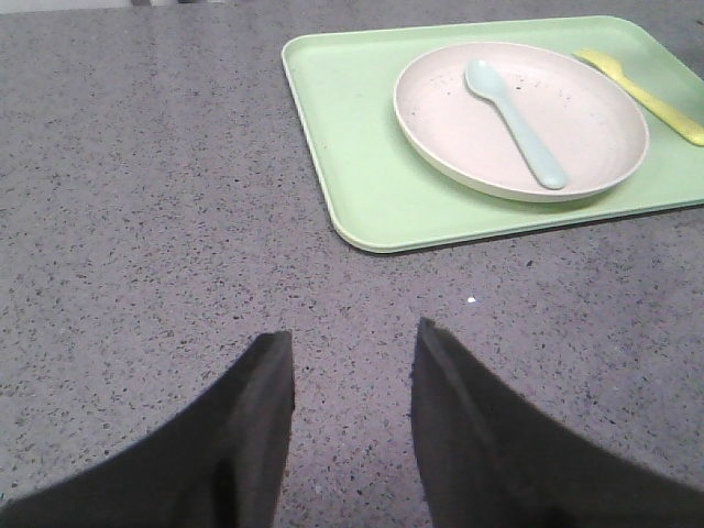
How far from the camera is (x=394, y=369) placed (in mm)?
304

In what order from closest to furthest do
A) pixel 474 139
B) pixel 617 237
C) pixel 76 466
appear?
1. pixel 76 466
2. pixel 617 237
3. pixel 474 139

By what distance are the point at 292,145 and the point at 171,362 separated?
7.74 inches

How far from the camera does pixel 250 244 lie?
1.167 ft

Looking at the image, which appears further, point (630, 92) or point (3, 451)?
point (630, 92)

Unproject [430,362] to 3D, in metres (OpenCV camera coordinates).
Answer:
(0.015, 0.023, 0.103)

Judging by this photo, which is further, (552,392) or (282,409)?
(552,392)

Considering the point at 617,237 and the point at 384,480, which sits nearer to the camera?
the point at 384,480

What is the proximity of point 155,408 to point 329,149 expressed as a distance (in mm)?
228

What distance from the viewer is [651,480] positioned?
0.209 ft

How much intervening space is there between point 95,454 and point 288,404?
20.3 cm

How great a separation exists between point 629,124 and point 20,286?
44.5cm

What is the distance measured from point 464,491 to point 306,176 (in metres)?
0.34

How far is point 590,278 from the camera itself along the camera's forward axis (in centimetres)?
35.5

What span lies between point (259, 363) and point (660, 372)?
29.5cm

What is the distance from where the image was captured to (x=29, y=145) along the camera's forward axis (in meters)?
0.41

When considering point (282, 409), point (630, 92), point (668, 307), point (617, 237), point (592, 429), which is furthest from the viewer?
point (630, 92)

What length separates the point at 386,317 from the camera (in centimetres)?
32.6

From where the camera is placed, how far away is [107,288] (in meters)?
0.33

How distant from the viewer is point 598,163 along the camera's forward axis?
0.42m

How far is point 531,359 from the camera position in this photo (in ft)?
1.03

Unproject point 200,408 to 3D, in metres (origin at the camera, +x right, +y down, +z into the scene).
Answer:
(-0.023, 0.026, 0.083)

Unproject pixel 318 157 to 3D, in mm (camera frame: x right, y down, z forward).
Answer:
(-26, -63, 413)
